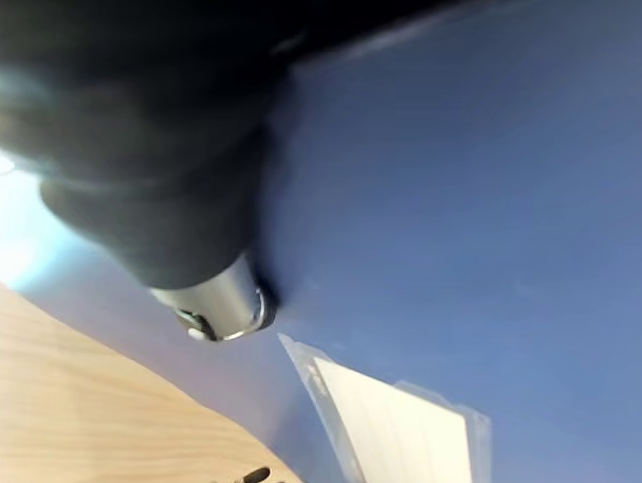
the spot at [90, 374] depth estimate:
0.407m
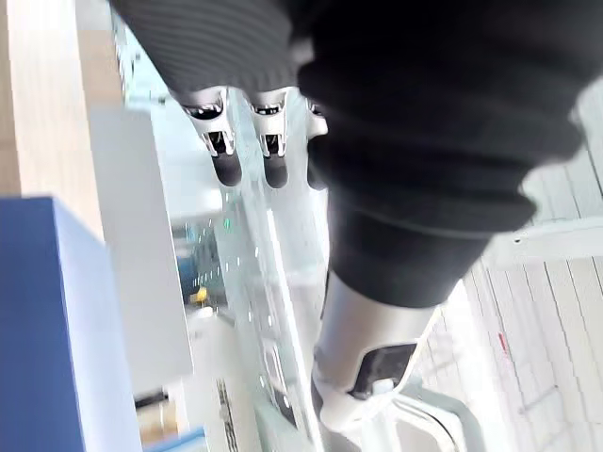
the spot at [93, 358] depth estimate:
0.174m
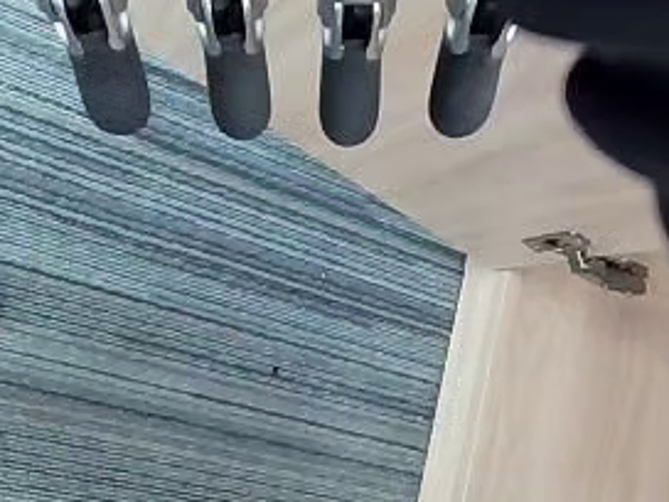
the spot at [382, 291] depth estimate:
0.709m
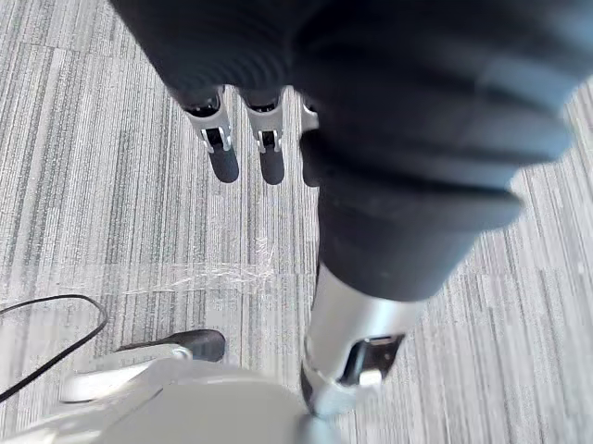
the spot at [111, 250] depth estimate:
0.526m
